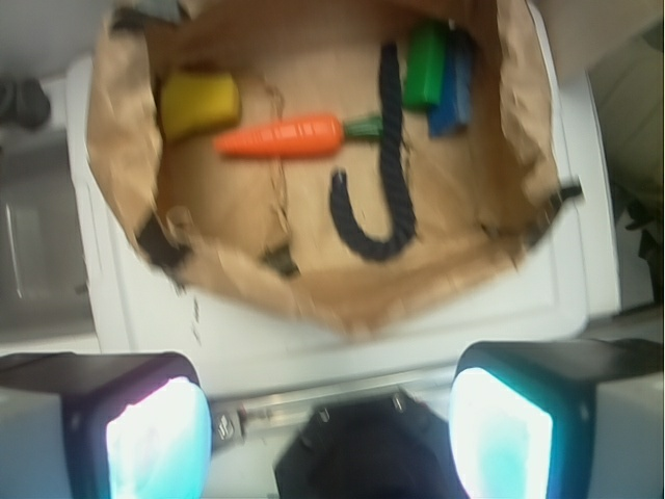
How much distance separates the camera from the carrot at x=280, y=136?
Its depth is about 24.8 centimeters.
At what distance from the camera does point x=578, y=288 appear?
About 27.7 centimeters from the camera.
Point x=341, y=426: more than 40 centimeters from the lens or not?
no
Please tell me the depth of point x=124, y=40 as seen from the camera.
The depth is 15.9 centimeters.
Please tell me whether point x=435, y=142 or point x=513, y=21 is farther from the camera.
The farther one is point x=435, y=142.
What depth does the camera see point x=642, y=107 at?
It's 36.8 centimeters away.
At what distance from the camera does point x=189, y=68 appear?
It's about 25.3 centimeters away.
